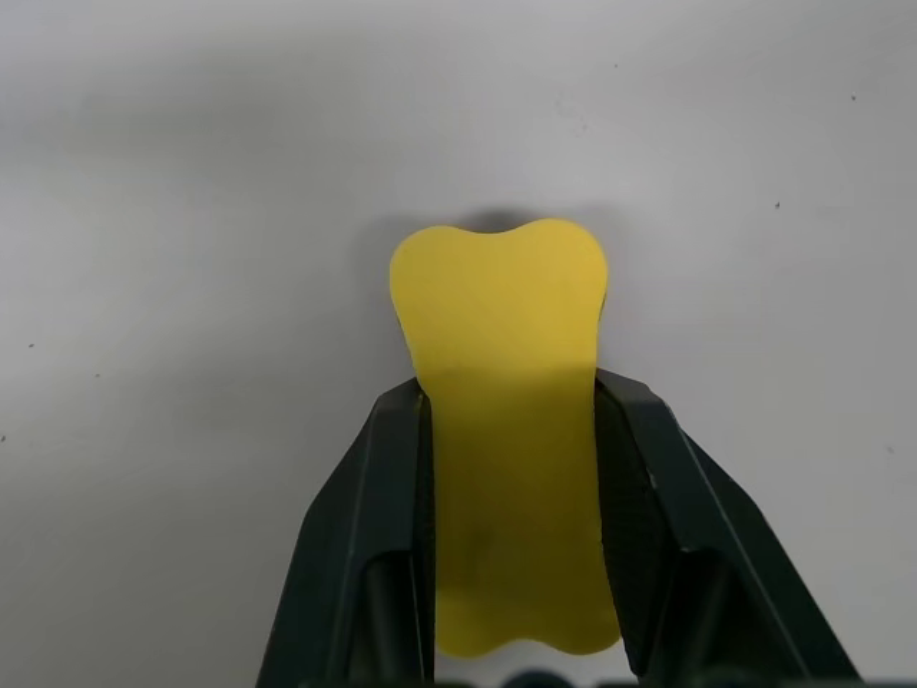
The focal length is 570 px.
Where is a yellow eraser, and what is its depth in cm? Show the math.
Location: (500, 330)
Opposite edges: (497, 234), (510, 641)
Size in pixels = sqrt((510 - 497)^2 + (641 - 234)^2) = 407 px
Real size ≈ 6.3 cm
Depth = focal length * real size / size in pixels = 570 * 6.3 / 407 = 8.8 cm
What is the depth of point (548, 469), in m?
0.087
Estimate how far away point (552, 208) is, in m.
0.108
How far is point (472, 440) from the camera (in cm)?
8.7
